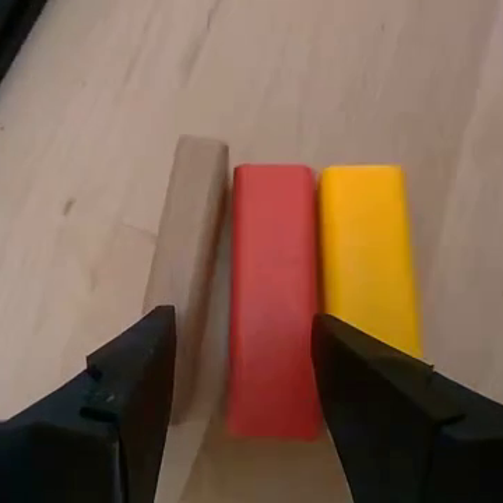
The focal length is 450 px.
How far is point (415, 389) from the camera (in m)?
0.068
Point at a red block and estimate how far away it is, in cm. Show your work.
Position in the image: (274, 403)
Edges: (273, 165), (273, 436)
Span in the image = 436 - 165 = 271 px
Real span ≈ 7.0 cm
Depth = focal length · real span / span in the image = 450 · 7.0 / 271 = 11.6 cm
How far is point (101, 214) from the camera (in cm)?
14.3
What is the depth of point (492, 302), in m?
0.129
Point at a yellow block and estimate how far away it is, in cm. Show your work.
Position in the image: (365, 221)
Edges: (323, 267), (410, 258)
Span in the image = √((410 - 323)² + (267 - 258)²) = 87 px
Real span ≈ 2.3 cm
Depth = focal length · real span / span in the image = 450 · 2.3 / 87 = 11.9 cm
